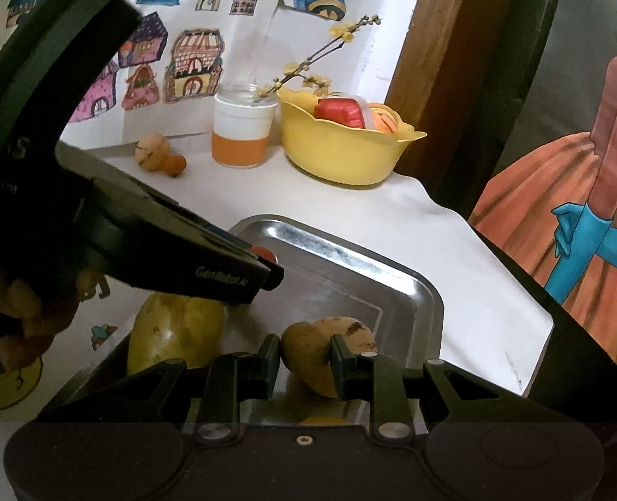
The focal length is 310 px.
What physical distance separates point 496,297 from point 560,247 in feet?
1.201

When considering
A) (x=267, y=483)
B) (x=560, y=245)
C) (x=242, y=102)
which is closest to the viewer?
(x=267, y=483)

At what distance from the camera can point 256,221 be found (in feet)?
0.995

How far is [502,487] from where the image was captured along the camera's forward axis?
0.032 meters

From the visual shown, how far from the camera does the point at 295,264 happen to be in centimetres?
28.3

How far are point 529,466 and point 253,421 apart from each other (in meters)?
0.160

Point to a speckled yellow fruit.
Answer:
(355,334)

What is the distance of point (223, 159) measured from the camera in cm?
39.8

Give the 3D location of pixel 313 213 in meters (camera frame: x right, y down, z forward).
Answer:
(0.006, -0.043, 0.361)

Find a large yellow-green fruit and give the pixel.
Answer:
(178, 331)

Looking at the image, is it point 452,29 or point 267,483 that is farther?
point 452,29

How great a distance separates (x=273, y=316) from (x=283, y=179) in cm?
23.2

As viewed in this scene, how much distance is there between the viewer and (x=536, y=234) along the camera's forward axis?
54.1cm

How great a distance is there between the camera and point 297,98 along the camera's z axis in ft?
1.500

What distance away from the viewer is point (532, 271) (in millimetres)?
566

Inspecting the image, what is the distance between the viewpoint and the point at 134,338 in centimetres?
14.7

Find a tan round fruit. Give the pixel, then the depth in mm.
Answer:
(301, 346), 134 mm

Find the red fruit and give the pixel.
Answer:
(266, 253)

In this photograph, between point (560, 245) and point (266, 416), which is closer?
point (266, 416)

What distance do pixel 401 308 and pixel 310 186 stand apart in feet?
0.712

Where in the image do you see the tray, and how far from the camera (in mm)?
(384, 269), 287 mm

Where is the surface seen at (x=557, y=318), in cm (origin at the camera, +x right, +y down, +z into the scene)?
(58.2, 14.6, 52.8)
